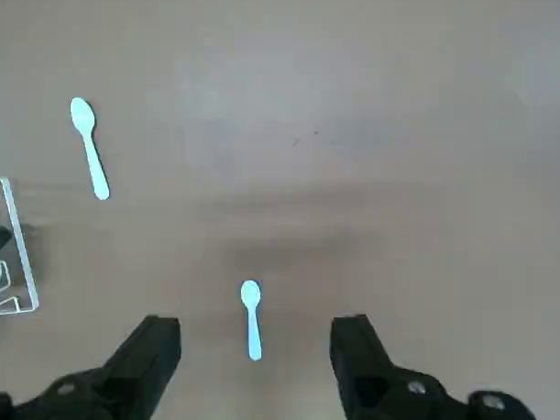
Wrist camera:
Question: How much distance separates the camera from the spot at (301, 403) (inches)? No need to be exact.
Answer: 26in

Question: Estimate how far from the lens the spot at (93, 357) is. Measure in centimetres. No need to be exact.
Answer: 63cm

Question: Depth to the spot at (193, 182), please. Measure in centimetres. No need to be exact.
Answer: 57cm

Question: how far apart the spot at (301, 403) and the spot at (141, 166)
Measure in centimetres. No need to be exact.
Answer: 52cm

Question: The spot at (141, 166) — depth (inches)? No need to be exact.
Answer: 22in

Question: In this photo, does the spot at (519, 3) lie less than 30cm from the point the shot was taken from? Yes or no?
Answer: no

